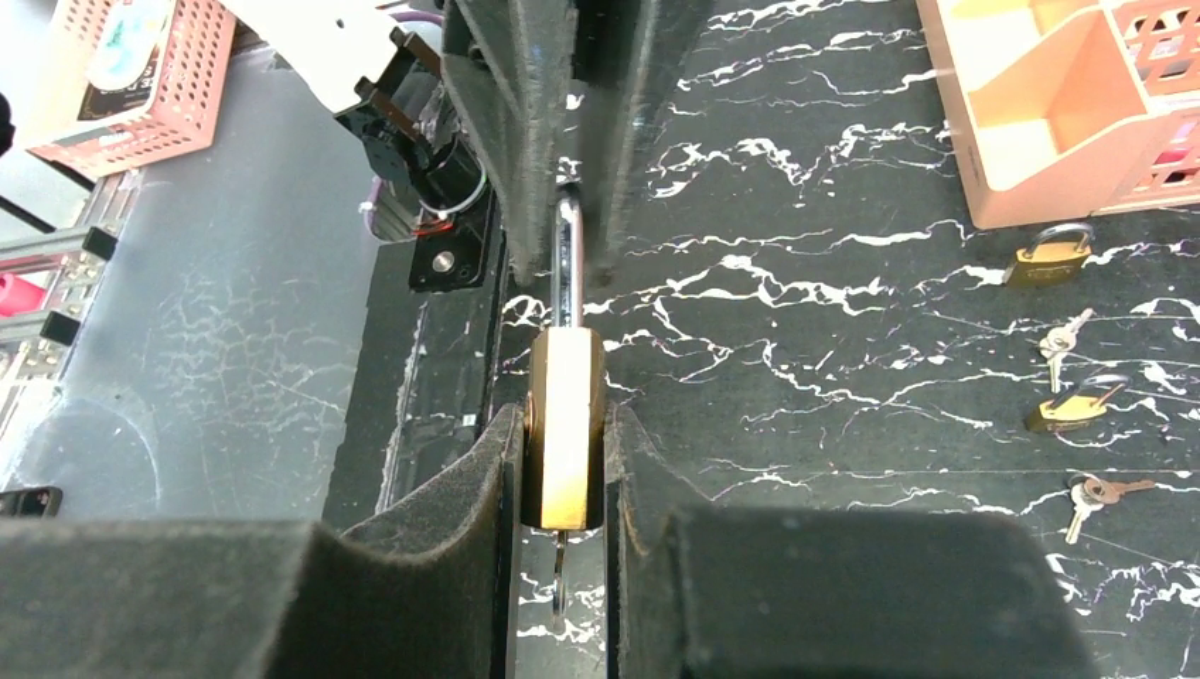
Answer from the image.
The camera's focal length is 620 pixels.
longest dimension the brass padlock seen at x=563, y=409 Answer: 0.041 meters.
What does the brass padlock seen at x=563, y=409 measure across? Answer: 0.015 meters.
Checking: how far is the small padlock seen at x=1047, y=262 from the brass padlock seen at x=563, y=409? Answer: 0.358 meters.
